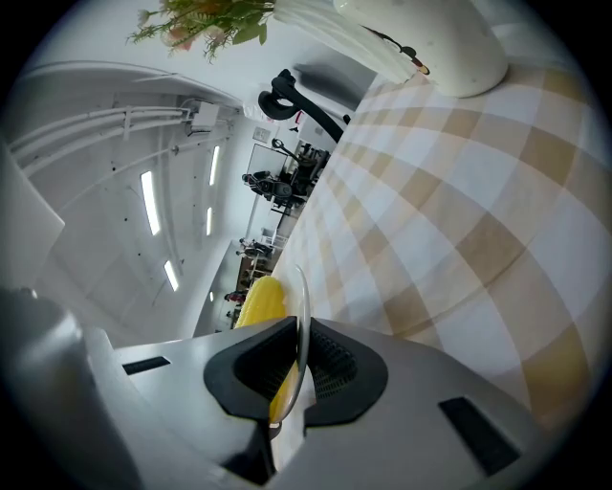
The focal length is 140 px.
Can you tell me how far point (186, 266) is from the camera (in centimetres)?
427.7

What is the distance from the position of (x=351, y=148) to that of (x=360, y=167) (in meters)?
0.071

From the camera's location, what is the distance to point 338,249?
0.170m

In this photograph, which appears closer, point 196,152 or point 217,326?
point 196,152

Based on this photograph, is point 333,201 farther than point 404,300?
Yes

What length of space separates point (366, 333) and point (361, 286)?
0.156 ft

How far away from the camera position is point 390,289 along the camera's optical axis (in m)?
0.089

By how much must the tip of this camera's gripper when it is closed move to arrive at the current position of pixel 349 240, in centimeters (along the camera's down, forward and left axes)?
(-5.9, 4.6, -5.7)

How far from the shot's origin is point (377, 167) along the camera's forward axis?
0.446ft

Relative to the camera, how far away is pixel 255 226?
5016 millimetres

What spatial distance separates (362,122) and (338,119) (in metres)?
0.743

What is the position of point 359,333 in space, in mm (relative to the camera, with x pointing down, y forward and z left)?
(52, 74, -33)

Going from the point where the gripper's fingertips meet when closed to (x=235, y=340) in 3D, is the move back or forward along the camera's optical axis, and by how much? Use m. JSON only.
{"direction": "back", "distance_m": 0.041}

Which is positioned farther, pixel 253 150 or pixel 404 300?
pixel 253 150

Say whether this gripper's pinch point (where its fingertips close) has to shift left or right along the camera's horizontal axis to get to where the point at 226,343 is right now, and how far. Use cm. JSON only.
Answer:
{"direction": "left", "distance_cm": 3.3}

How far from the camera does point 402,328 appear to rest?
0.233 ft

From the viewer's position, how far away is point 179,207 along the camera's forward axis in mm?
3188

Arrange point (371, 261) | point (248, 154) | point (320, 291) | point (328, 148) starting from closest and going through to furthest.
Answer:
point (371, 261)
point (320, 291)
point (328, 148)
point (248, 154)

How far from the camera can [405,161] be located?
9.9 cm

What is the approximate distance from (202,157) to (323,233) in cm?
501.2

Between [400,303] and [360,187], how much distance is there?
0.135m

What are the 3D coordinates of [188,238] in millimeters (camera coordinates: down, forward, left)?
(-243, 4111, 3843)

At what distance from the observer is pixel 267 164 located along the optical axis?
3.412 meters

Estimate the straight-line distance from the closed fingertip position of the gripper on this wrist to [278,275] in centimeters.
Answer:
33.7

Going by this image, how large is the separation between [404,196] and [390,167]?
0.137ft

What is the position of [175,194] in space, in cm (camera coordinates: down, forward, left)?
(-131.0, 285.6, 326.1)

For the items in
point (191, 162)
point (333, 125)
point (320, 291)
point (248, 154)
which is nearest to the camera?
point (320, 291)
